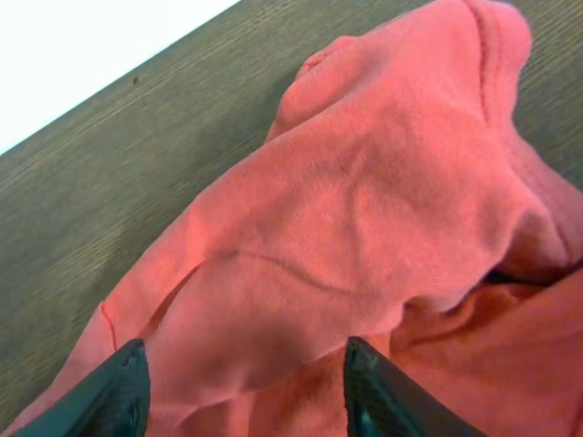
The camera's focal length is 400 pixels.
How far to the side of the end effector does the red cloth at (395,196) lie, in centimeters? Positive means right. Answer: 4.4
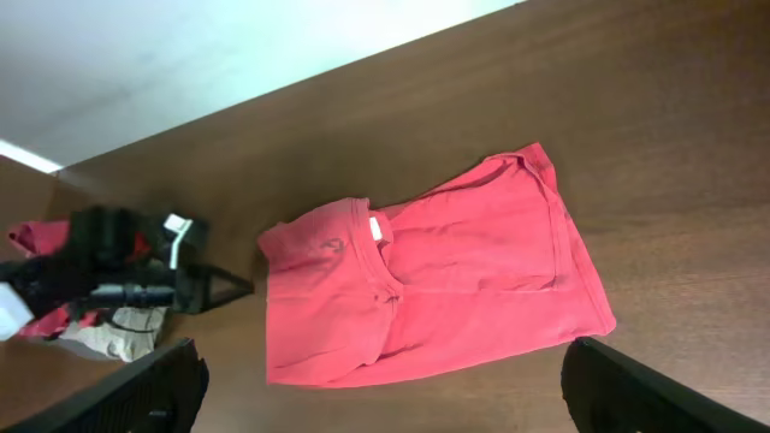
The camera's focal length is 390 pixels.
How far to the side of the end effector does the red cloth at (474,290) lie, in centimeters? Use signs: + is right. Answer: 12.0
